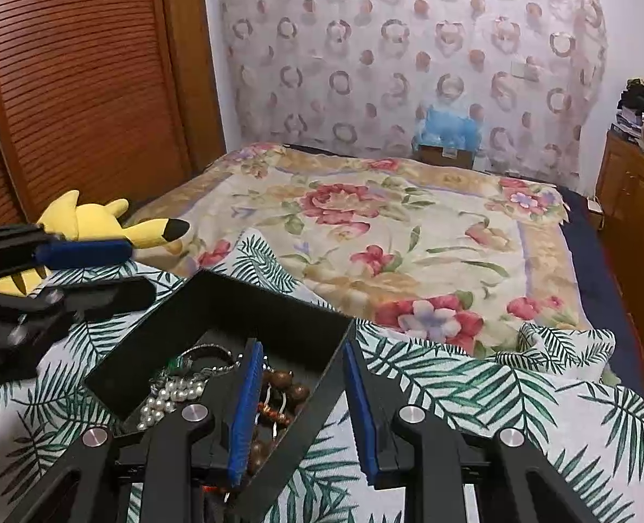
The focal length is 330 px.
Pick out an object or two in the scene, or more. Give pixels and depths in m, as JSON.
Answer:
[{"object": "brown beads", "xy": [294, 393], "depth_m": 0.195}]

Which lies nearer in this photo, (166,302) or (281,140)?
(166,302)

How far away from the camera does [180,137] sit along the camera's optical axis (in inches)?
47.74

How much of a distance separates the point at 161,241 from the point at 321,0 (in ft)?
5.595

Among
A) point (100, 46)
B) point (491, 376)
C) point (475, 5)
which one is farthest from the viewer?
point (475, 5)

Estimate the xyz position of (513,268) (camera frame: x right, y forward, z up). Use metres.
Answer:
(0.476, 0.735, -0.015)

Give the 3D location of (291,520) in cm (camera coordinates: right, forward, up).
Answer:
(-1.5, 14.6, -14.5)

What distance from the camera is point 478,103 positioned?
1.570m

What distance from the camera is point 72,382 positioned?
0.715 feet

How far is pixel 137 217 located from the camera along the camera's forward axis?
35.14 inches

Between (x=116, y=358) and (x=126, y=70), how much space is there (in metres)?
1.135

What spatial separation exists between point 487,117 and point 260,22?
147.5 centimetres

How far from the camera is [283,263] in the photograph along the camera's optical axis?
771 millimetres

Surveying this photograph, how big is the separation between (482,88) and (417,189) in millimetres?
1007

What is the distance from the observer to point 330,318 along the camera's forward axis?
0.199 metres

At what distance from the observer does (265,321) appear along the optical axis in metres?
0.227

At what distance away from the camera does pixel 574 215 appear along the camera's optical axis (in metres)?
0.920

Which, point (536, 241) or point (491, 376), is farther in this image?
point (536, 241)
